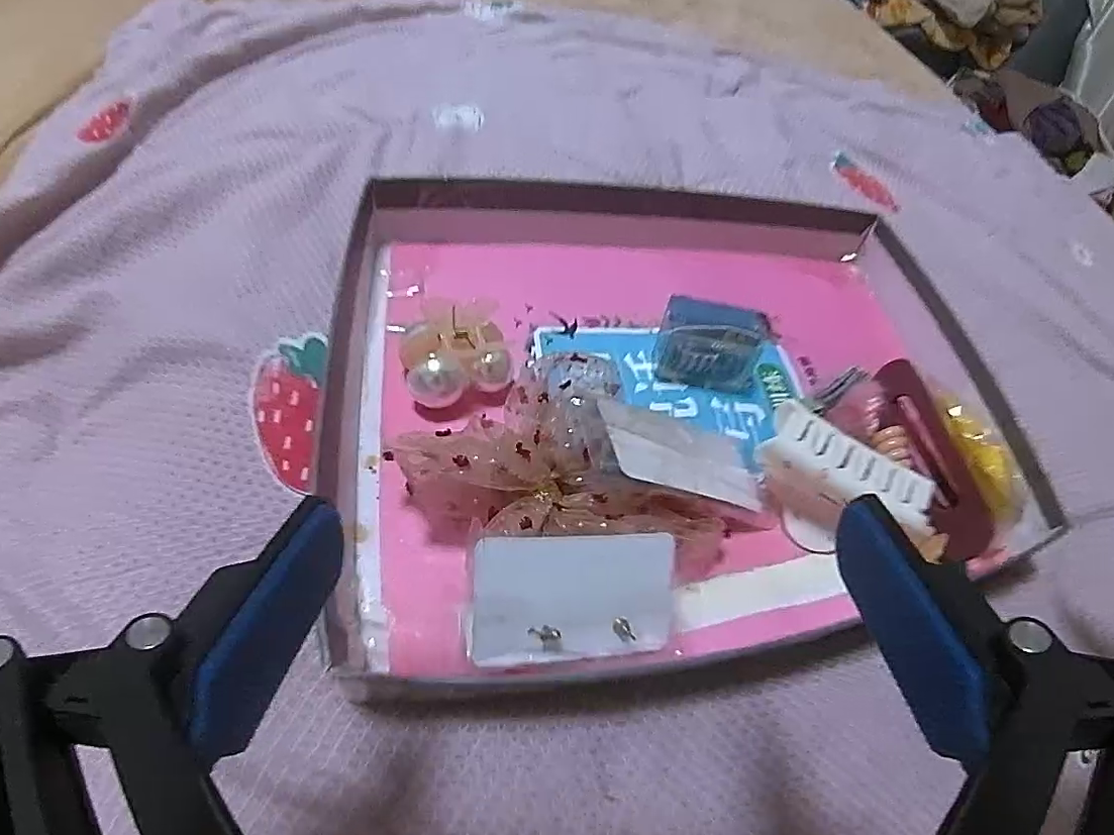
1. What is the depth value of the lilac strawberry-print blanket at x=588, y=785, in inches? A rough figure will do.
6
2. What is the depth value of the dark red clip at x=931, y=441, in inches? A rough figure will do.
10
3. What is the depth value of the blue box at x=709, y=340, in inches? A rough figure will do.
10
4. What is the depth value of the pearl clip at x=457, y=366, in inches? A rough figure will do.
9
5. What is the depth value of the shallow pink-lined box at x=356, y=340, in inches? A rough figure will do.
10
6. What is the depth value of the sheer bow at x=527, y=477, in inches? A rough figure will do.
8
